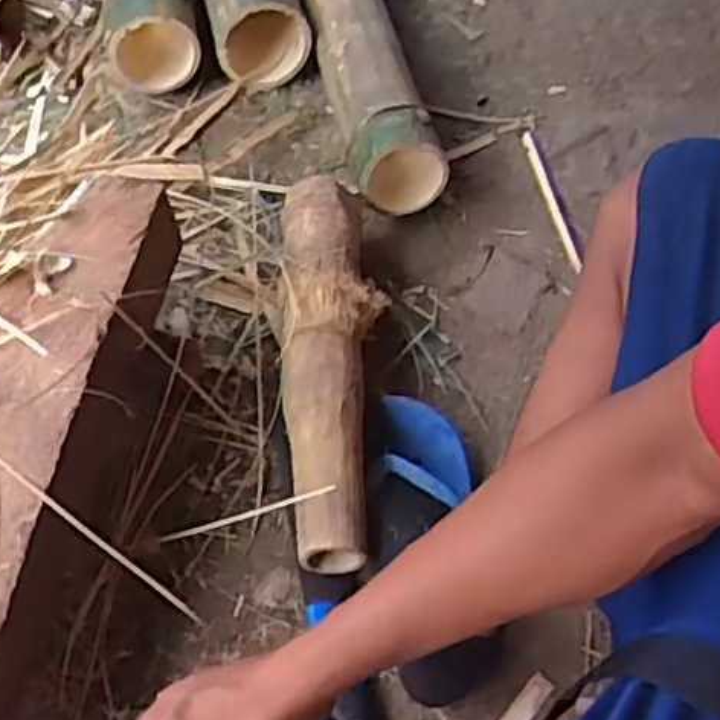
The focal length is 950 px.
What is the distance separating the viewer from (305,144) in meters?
1.218

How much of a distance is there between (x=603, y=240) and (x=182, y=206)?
58.6 cm

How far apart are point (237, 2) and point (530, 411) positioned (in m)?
0.789

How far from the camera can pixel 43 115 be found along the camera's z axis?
4.021 ft

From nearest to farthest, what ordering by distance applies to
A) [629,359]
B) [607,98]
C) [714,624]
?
[714,624]
[629,359]
[607,98]

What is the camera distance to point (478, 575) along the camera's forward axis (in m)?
0.501

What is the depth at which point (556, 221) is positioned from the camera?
115.6cm

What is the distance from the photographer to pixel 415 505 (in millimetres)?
861

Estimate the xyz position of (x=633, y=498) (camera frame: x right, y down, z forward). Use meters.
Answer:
(0.136, 0.069, 0.476)

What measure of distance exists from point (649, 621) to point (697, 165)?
11.29 inches

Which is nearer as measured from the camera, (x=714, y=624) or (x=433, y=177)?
(x=714, y=624)

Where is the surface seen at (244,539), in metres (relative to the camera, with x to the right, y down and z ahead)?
(-0.106, 0.165, 0.866)

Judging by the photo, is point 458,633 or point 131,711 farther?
point 131,711

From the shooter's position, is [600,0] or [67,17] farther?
[600,0]

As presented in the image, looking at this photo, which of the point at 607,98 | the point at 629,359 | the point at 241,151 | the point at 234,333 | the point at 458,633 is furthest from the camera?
the point at 607,98

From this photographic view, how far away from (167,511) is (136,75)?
0.628 meters

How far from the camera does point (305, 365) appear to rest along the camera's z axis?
0.903 m

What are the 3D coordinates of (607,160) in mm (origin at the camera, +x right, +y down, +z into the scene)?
(315, -254, 1222)

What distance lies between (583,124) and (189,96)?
0.519 metres

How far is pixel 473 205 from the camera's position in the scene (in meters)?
1.174

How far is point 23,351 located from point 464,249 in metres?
0.552

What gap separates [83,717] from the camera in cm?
77.2

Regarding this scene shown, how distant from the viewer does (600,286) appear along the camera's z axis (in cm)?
65.2
